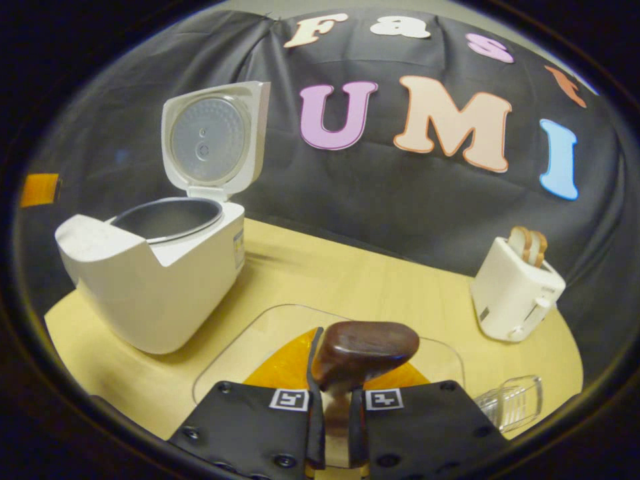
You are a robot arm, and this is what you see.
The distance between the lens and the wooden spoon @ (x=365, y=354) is 2in.
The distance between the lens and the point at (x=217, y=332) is 10in.
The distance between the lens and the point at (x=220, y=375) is 7in.
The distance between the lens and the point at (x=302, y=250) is 21in.
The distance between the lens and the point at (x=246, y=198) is 32in.
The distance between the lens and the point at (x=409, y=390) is 2in.
